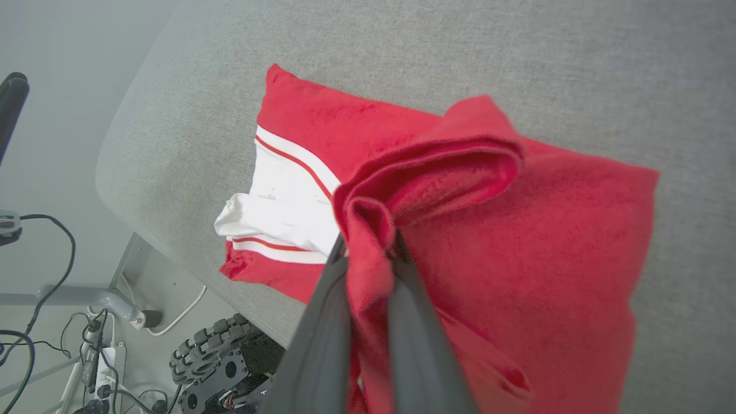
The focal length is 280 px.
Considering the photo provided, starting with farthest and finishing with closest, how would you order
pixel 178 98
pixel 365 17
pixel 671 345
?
1. pixel 178 98
2. pixel 365 17
3. pixel 671 345

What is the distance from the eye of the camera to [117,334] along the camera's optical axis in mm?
938

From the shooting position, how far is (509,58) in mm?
183

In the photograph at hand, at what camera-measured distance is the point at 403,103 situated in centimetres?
20.6

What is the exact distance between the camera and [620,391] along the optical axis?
126 mm

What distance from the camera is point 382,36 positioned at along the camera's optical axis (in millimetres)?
234

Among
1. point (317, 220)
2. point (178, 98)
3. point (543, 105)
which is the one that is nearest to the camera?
point (543, 105)

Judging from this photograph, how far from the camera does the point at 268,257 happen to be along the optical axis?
22.7 cm

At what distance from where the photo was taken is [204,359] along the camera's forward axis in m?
0.444

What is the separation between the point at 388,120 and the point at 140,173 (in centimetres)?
34.1

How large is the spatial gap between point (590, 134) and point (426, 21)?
0.147 m

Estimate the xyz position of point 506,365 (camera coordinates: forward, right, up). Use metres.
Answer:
(0.144, 0.074, -0.085)

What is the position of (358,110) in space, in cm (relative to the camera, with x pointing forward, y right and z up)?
(21.6, -0.6, 7.2)

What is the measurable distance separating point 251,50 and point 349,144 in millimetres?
195

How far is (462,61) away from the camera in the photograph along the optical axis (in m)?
0.196

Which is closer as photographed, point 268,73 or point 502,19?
point 502,19

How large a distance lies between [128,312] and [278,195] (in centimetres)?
100.8

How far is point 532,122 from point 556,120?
0.013 meters

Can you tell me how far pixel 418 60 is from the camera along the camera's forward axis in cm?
21.1

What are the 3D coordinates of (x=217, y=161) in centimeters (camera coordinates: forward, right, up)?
(28.5, -15.2, 4.3)

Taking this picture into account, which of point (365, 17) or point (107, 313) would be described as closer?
point (365, 17)

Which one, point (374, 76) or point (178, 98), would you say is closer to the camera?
point (374, 76)

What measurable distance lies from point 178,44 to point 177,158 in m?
0.211
